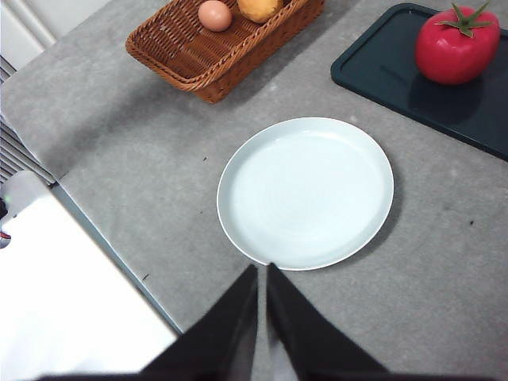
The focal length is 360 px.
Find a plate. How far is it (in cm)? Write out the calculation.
Location: (305, 190)
Opposite edges: (217, 193), (392, 193)
Apparent size = 392 - 217 = 175 px
Real size: about 18.3 cm
Depth = focal length * real size / apparent size = 360 * 18.3 / 175 = 37.6 cm
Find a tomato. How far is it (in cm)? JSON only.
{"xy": [457, 41], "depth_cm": 35.5}
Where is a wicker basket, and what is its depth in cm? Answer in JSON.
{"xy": [175, 41], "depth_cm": 56.9}
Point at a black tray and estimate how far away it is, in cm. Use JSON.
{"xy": [376, 67], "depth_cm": 44.9}
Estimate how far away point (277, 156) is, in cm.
42.0
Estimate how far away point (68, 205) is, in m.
0.482
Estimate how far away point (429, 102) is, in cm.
40.2
